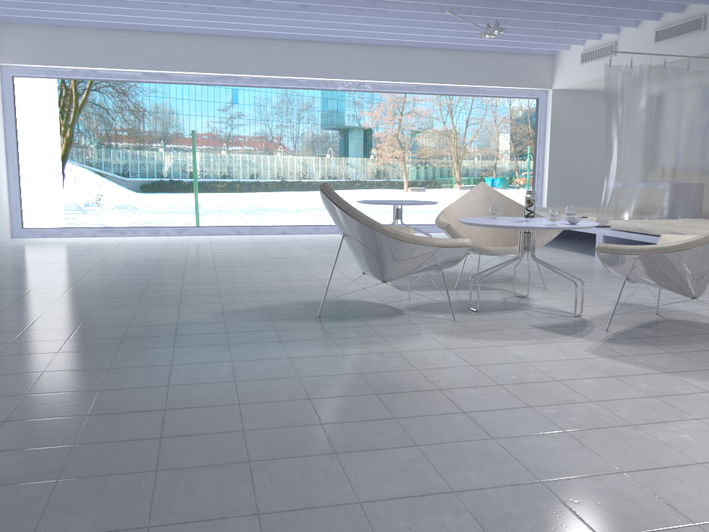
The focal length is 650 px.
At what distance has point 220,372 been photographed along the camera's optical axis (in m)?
2.66

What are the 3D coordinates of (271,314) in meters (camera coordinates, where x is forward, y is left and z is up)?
(3.74, 0.48, -0.28)

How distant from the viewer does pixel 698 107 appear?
21.0 ft

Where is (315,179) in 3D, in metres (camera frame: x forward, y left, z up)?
(10.19, 0.62, 1.36)

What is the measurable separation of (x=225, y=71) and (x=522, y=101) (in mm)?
5241

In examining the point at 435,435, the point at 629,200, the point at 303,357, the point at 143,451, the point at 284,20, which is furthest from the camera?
the point at 284,20

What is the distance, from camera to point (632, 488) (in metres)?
1.69

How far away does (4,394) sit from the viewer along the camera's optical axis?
7.77ft

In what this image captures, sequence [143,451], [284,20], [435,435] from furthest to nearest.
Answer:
1. [284,20]
2. [435,435]
3. [143,451]

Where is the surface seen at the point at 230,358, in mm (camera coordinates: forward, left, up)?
(2854, 546, -406)

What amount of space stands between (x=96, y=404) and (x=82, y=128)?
8023 mm

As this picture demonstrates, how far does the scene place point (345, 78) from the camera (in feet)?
27.3

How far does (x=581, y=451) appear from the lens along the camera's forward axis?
6.29 ft

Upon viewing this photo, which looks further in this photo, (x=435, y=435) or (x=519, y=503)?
(x=435, y=435)

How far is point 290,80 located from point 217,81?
0.91m

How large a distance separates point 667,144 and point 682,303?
2.77m

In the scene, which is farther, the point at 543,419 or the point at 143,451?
the point at 543,419

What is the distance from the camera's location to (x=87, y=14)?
7.18 metres

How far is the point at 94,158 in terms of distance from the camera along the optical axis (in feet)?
30.9

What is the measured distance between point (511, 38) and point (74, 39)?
5.20 meters

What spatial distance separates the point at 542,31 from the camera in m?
7.70

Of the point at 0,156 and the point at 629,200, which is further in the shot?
the point at 0,156

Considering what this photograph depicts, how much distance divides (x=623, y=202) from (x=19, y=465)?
232 inches
